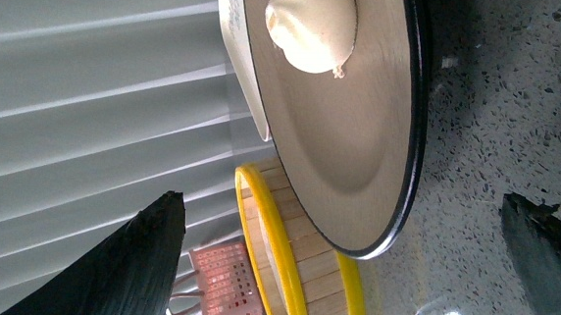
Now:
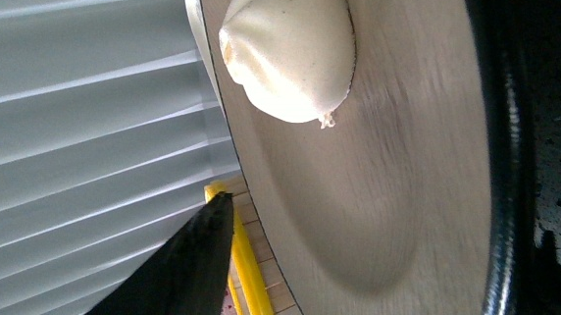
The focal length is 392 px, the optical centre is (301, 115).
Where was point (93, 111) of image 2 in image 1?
[132, 118]
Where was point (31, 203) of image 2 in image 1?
[71, 204]
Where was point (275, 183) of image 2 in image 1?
[299, 139]
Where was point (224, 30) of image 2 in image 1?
[269, 6]
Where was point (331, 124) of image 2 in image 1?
[341, 75]
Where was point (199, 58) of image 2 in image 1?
[229, 70]
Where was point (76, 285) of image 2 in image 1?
hidden
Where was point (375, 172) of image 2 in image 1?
[372, 104]
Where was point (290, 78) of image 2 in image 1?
[314, 33]
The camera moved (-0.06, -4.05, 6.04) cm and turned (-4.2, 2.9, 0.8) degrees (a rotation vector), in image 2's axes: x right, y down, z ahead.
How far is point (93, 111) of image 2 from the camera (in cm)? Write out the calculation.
In image 1: (132, 118)
Lens distortion: small
With the camera's turn undone = (132, 118) rotated by (4.2, -2.9, -0.8) degrees = (107, 92)
Disparity in y = 92 − 111 = -19 px
Pixels from centre = 92 − 115 = -23 px
Depth = (focal length × move down − pixels from centre × move ahead) / disparity = (392 × (-4.05) − (-23) × 6.04) / (-19) = (-1587.6 − (-138.92)) / (-19) = -1448.68 / (-19) = 76.2 cm
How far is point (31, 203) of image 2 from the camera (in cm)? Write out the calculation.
In image 1: (71, 204)
Lens distortion: small
With the camera's turn undone = (71, 204) rotated by (4.2, -2.9, -0.8) degrees = (48, 180)
Disparity in y = 180 − 203 = -23 px
Pixels from centre = 180 − 115 = 65 px
Depth = (focal length × move down − pixels from centre × move ahead) / disparity = (392 × (-4.05) − 65 × 6.04) / (-23) = (-1587.6 − 392.6) / (-23) = -1980.2 / (-23) = 86.1 cm
